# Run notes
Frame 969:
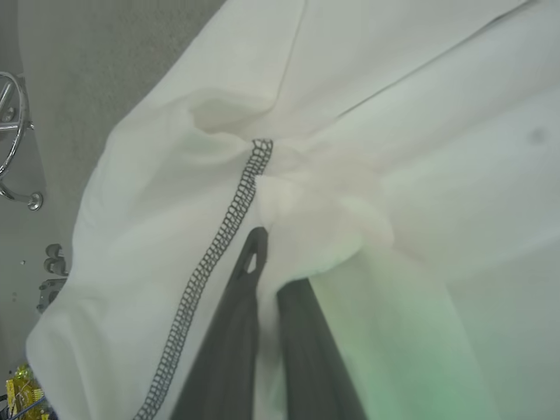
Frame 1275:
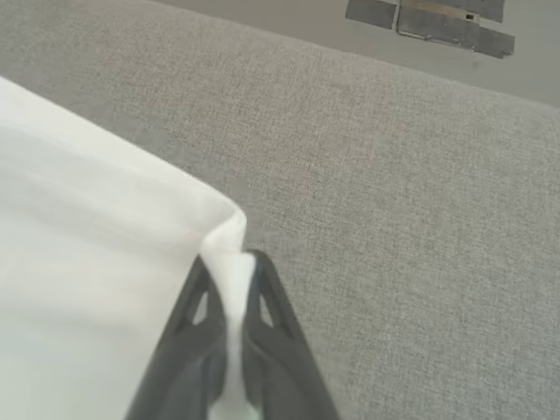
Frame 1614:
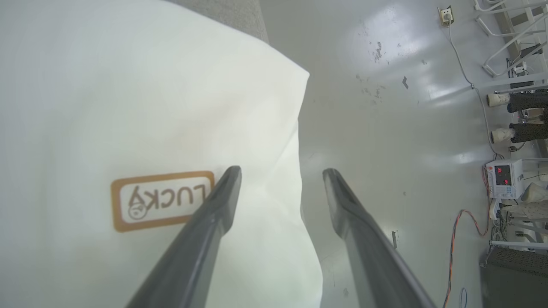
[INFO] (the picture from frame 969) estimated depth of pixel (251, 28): 5.1 in
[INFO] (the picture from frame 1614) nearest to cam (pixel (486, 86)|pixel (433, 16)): Pixel (433, 16)
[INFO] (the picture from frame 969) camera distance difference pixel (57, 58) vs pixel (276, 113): 2.5 in
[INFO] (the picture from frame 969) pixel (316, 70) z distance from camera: 4.9 in
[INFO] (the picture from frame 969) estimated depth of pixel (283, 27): 5.0 in
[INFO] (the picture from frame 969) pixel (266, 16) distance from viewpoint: 5.1 in
